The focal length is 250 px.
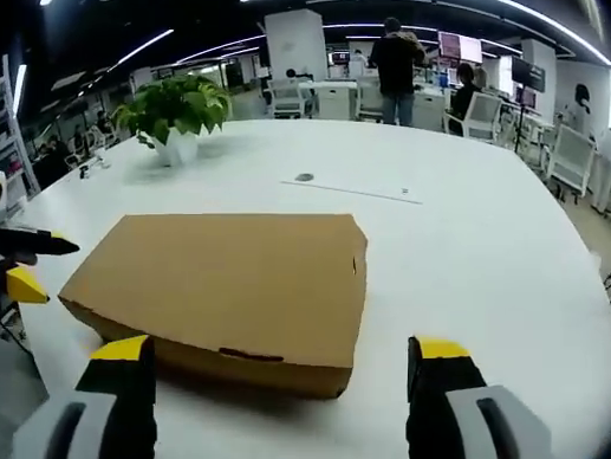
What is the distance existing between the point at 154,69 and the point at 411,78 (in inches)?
241.44

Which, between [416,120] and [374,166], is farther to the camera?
[416,120]

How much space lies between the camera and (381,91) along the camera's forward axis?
7.666ft

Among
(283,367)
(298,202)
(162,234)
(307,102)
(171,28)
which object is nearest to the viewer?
(283,367)

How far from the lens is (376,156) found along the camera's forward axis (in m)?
0.620

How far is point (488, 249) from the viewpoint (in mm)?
313

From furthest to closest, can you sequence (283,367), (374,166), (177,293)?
1. (374,166)
2. (177,293)
3. (283,367)

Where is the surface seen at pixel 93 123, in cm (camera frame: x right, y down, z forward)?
(-513.0, -269.2, 406.8)

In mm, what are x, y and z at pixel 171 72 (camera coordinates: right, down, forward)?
(-3291, -4072, 4774)

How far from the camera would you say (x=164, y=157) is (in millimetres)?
694

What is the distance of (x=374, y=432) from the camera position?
0.150 m

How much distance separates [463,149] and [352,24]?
569.7cm

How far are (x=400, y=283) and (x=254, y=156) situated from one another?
1.771ft

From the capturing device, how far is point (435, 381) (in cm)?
6.0

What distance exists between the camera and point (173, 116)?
22.75 inches

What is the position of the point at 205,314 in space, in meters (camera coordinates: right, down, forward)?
(-0.069, 0.059, 0.157)

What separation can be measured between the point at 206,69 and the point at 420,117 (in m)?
5.188

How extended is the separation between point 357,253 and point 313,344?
89 mm

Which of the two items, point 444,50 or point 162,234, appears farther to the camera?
point 444,50

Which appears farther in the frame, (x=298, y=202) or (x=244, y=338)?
(x=298, y=202)

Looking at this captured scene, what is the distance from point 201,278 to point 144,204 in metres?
0.451

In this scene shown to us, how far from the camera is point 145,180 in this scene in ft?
2.097

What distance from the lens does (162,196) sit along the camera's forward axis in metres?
0.526
